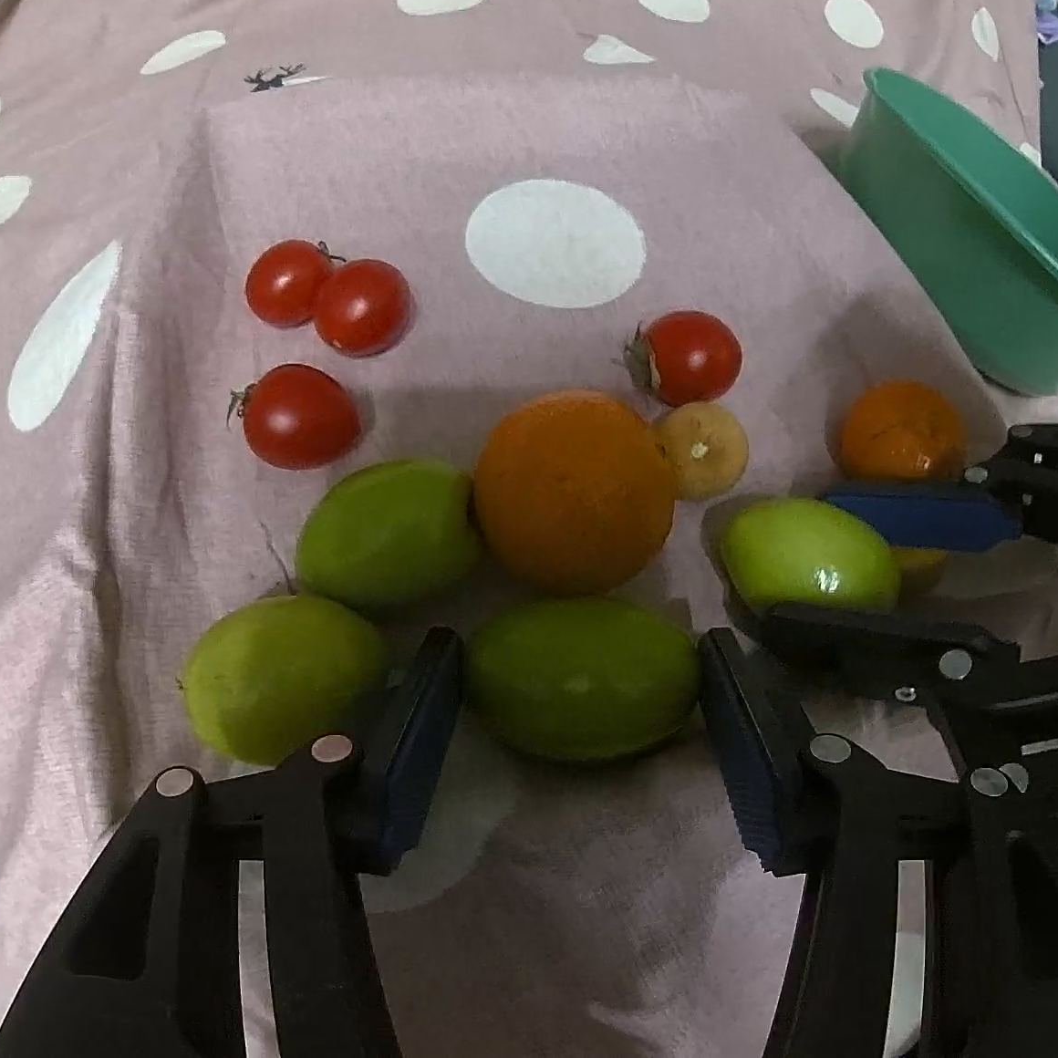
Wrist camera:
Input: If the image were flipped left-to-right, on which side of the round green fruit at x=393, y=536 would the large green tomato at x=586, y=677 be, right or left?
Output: left
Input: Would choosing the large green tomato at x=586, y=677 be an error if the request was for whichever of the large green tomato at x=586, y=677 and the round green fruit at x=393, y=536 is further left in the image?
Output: yes
